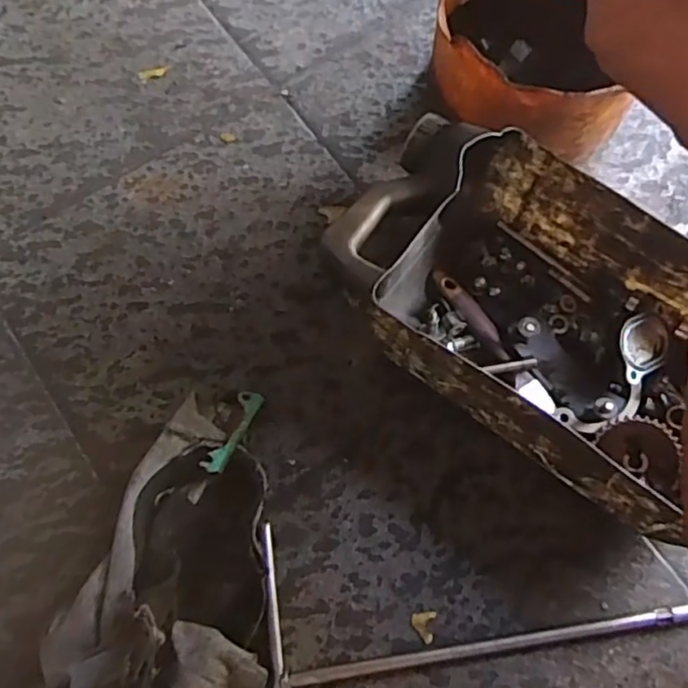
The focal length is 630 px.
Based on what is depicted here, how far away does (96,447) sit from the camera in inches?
18.26

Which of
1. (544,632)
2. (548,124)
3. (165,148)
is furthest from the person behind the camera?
(165,148)

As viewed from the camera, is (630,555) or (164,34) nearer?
(630,555)

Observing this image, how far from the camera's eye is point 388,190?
0.458 meters

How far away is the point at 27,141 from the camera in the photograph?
1.790 ft

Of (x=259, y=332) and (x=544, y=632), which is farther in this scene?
(x=259, y=332)

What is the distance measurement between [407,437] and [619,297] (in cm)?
20.5

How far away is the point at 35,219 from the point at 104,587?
0.995 ft

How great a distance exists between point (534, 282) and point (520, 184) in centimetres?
7.8

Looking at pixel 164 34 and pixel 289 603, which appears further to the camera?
pixel 164 34

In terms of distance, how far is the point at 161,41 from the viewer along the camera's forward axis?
1.923ft

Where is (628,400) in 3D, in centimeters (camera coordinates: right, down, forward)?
(20.4, 4.1, 46.2)

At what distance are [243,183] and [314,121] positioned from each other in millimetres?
87

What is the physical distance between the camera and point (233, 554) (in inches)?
17.08

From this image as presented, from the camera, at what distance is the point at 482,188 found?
0.529m

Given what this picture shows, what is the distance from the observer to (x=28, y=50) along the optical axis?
1.898 feet

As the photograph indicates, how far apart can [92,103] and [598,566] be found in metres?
0.558

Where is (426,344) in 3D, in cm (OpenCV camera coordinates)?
(5.4, 0.0, 41.8)

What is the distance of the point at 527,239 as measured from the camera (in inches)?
20.92

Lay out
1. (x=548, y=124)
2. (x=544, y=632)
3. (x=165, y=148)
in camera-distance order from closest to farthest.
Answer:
(x=544, y=632), (x=548, y=124), (x=165, y=148)

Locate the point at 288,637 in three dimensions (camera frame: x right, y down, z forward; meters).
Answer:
(-0.038, 0.197, 0.423)

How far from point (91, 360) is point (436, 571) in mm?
300

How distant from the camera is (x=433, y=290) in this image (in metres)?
0.506
